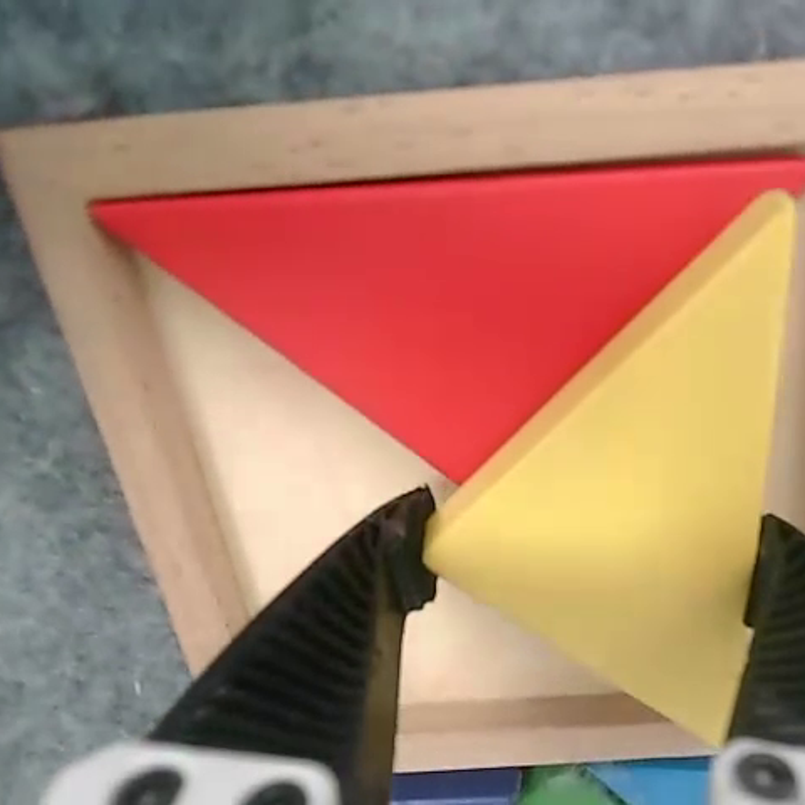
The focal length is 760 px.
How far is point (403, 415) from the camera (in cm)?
11.6
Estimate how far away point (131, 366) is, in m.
0.113
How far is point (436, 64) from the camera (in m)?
0.108
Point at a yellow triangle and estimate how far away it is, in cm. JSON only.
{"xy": [644, 485], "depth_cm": 10.5}
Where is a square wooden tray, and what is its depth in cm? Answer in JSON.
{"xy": [495, 114], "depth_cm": 9.8}
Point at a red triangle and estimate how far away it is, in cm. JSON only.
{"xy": [443, 277], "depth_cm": 10.7}
